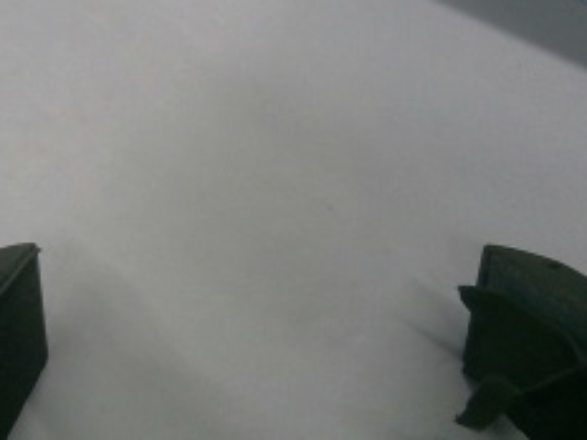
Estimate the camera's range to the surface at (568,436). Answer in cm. 7.5 cm
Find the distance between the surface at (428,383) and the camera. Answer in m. 0.106 m
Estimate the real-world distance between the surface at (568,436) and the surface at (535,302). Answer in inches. 0.7 in
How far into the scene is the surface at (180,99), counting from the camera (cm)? 12.8 cm
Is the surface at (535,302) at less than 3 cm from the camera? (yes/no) no
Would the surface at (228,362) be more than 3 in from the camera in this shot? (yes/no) yes
